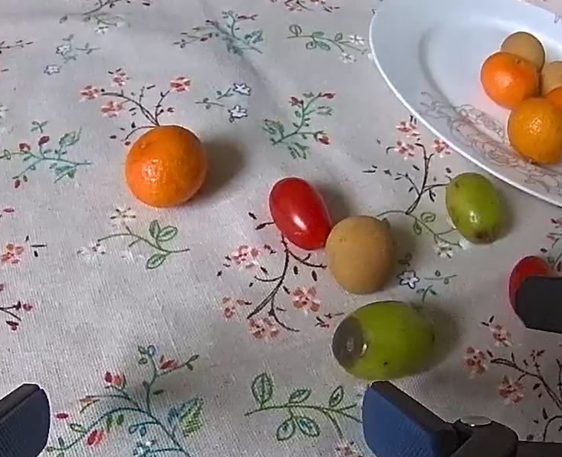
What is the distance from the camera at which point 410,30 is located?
32.7cm

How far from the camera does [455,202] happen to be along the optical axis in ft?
0.778

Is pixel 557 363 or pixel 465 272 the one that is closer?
pixel 557 363

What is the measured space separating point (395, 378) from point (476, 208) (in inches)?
3.41

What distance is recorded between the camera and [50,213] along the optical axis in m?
0.224

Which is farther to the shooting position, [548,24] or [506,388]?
[548,24]

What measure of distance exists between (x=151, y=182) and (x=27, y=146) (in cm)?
7.8

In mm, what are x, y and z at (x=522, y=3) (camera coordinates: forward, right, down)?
(371, 181, -164)

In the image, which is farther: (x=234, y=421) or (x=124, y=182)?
(x=124, y=182)

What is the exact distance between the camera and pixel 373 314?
184mm

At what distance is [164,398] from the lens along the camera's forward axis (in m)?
0.181

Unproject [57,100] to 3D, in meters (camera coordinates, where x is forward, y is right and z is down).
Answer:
(0.268, -0.111, -0.066)

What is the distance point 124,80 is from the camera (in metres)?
0.283

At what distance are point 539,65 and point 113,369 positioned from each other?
11.10 inches

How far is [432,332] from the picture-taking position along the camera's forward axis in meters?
0.188

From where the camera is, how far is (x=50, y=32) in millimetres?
301

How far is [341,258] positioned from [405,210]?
5.7cm
